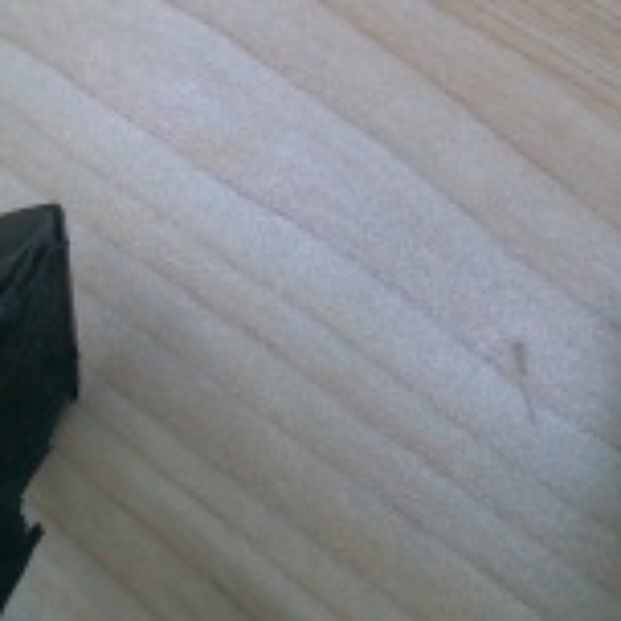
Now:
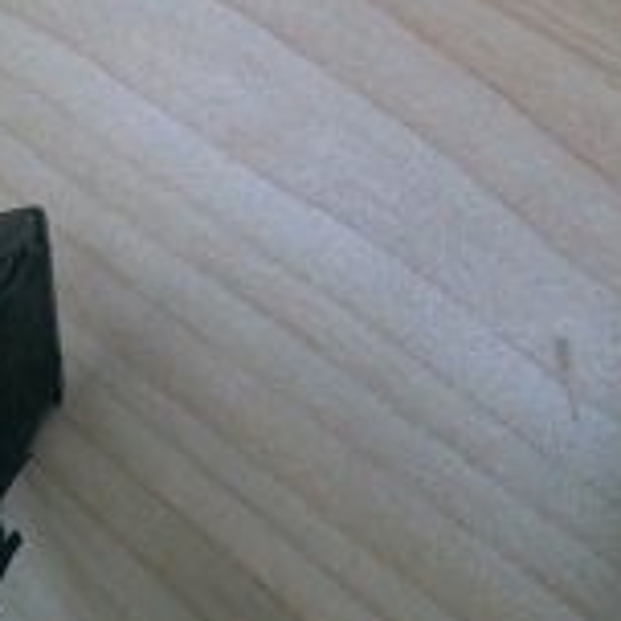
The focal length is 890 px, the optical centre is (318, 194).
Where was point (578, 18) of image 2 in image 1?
[536, 28]
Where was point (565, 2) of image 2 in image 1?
[524, 12]
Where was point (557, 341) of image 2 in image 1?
[514, 344]
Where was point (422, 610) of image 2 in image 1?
[381, 612]
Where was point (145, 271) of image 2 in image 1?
[107, 278]
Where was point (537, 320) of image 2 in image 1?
[495, 324]
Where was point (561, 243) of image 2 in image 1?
[519, 248]
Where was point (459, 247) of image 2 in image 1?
[419, 253]
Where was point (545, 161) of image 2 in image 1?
[503, 168]
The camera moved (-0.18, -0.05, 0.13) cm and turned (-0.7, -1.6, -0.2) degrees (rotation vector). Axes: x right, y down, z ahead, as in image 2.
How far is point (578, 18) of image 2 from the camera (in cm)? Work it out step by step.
Same point in image 1: (536, 28)
Lens distortion: small
Without the rotation = (536, 28) rotated by (0.7, 1.6, 0.2) degrees = (564, 16)
Parallax in x = 564 - 578 = -14 px
Pixels from centre = 564 - 318 = 246 px
Depth = (focal length * move right - pixels from centre * move ahead) / parallax = (890 * (-0.18) - 246 * 0.13) / (-14) = (-160.2 - 31.98) / (-14) = -192.18 / (-14) = 13.7 cm
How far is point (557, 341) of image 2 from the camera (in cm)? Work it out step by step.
Same point in image 1: (514, 344)
Lens distortion: small
Without the rotation = (514, 344) rotated by (0.7, 1.6, 0.2) degrees = (539, 335)
Parallax in x = 539 - 557 = -18 px
Pixels from centre = 539 - 318 = 221 px
Depth = (focal length * move right - pixels from centre * move ahead) / parallax = (890 * (-0.18) - 221 * 0.13) / (-18) = (-160.2 - 28.73) / (-18) = -188.93 / (-18) = 10.5 cm
